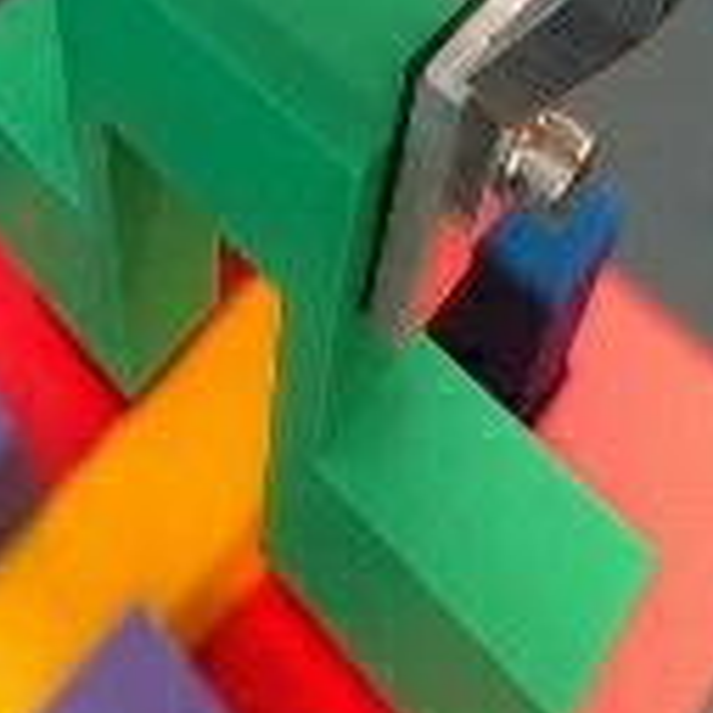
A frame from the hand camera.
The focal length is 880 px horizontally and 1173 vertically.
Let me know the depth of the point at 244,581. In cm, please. 23.0 cm
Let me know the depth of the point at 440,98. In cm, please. 11.1 cm
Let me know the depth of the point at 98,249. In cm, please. 18.5 cm
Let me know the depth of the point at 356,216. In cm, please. 12.2 cm
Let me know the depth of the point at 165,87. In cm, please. 13.6 cm
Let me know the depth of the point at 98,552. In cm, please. 20.4 cm
